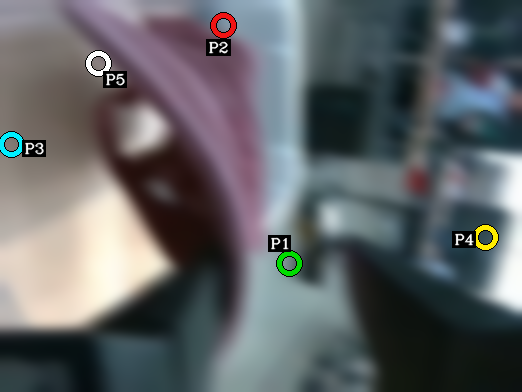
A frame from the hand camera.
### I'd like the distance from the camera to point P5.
I'd estimate 29.0 cm.

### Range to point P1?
I'd say 308.1 cm.

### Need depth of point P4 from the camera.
The depth is 272.8 cm.

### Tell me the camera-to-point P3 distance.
I'd say 24.7 cm.

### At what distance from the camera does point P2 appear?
28.3 cm, roughly.

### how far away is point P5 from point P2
They're about 10.9 cm apart.

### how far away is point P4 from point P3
Straight line: 315.7 cm.

